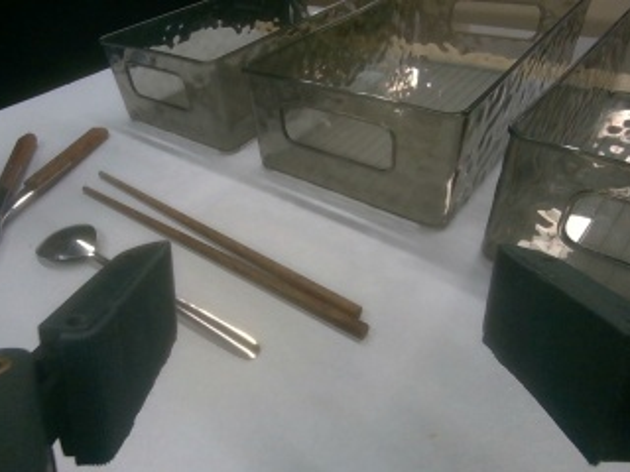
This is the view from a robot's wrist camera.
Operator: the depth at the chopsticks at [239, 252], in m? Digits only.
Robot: 0.260
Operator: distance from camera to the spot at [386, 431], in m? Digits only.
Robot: 0.176
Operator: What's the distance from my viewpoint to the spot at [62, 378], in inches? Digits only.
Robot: 2.4
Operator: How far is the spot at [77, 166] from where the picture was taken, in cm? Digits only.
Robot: 35.2
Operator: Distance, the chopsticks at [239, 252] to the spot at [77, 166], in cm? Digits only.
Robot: 19.4
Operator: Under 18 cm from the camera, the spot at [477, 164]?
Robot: No.
